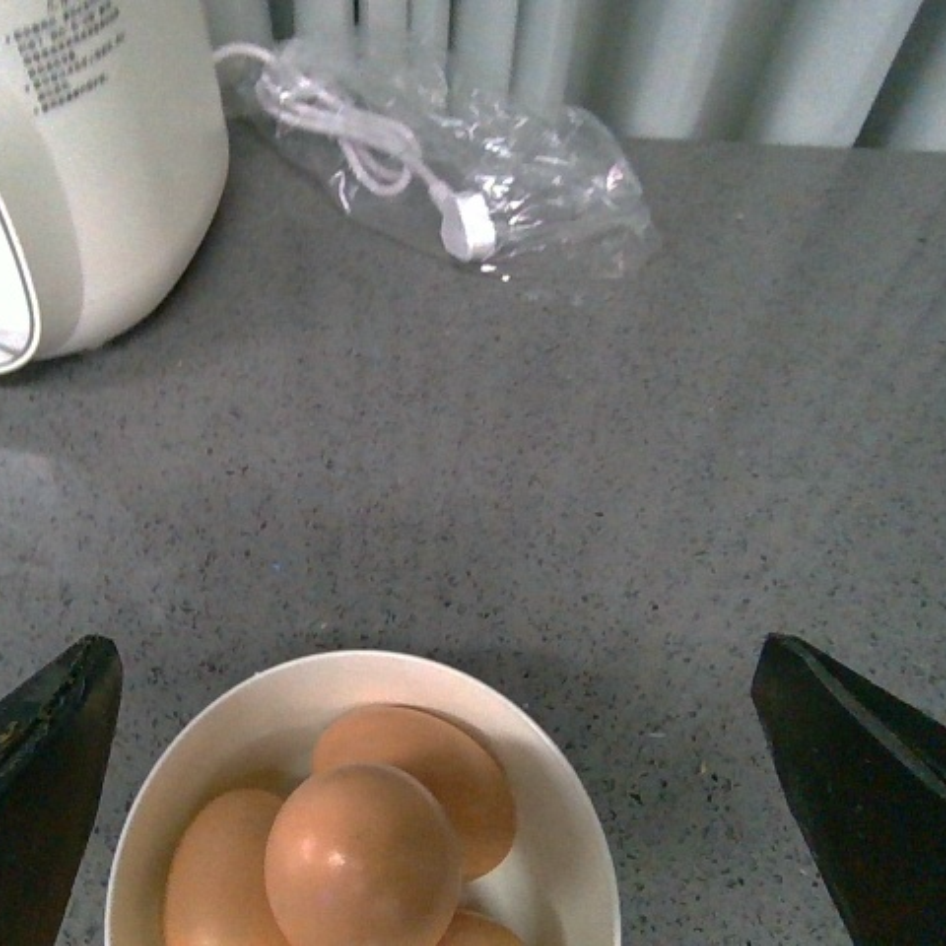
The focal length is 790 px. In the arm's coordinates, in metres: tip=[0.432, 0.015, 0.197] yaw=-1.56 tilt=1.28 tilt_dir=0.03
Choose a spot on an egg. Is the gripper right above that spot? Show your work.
Egg: at (361, 868)
Where the gripper would land: (411, 849)
Offset right in the image ≈ -0.010 m
Offset up in the image ≈ -0.003 m
Image right, in the arm's axes = (cos(yaw), sin(yaw)) = (cos(-1.56), sin(-1.56)) = (0.011, -1.000)
Image up, in the arm's axes = (-sin(yaw), cos(yaw)) = (1.000, 0.011)
Move = offset right × image right + offset up × image up = -0.010 × (0.011, -1.000) + (-0.003) × (1.000, 0.011) = (-0.003, 0.010) m
Target = tip + move = (0.432, 0.015) + (-0.003, 0.010) = (0.429, 0.025) m
Distance to move = √((-0.003)² + 0.010²) = 0.010 m
Lined up (within 0.02 m)? 0.010 < 0.02, so yes
